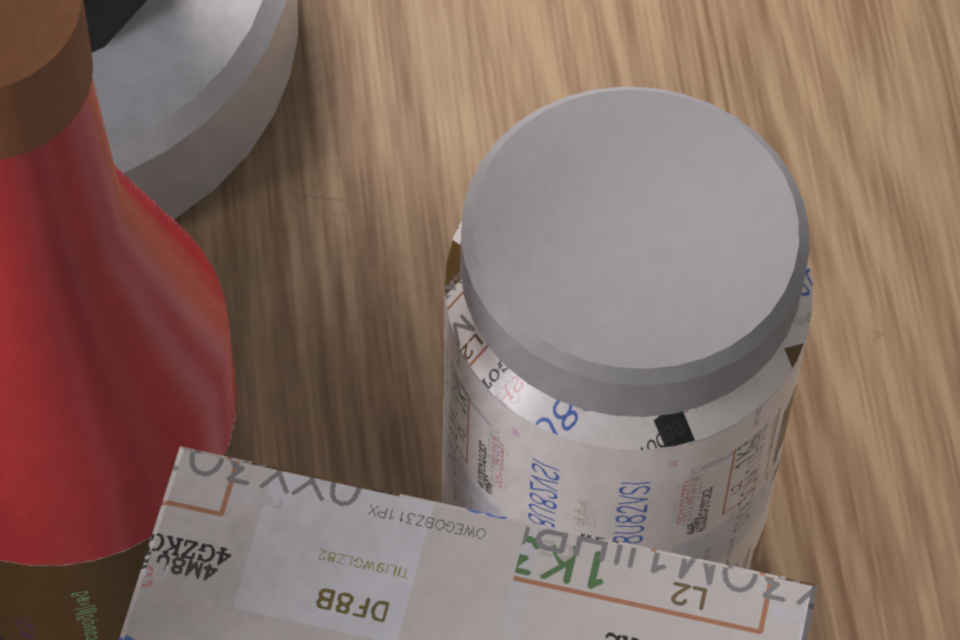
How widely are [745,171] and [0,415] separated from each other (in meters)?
0.134

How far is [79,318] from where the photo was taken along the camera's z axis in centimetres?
46.3

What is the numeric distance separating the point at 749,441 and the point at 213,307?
0.099 m

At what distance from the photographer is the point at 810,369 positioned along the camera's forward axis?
65.6cm

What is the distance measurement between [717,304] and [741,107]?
0.616 ft

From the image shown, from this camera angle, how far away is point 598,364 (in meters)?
0.502

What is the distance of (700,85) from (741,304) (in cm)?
19.1

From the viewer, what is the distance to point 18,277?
17.80 inches

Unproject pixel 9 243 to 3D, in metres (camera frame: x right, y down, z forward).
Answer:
(-0.068, -0.011, 0.444)

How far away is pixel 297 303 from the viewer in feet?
2.173

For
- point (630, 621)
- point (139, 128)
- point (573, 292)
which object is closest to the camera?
point (630, 621)

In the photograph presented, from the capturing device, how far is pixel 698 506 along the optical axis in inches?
21.34

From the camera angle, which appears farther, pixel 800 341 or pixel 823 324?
pixel 823 324

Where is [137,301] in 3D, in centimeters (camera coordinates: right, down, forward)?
(-5.2, -0.3, 47.1)

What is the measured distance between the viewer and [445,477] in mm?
583

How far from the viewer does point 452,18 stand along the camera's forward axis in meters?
0.700

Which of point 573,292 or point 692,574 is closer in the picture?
point 692,574

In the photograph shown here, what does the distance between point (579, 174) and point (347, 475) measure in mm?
142

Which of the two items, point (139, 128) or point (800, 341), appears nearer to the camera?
point (800, 341)

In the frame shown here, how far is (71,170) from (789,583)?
4.60 inches

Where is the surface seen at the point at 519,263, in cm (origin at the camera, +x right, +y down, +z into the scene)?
(0.7, -0.9, 51.1)

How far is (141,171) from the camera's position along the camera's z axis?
64.5cm

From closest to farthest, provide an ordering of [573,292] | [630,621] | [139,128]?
[630,621]
[573,292]
[139,128]
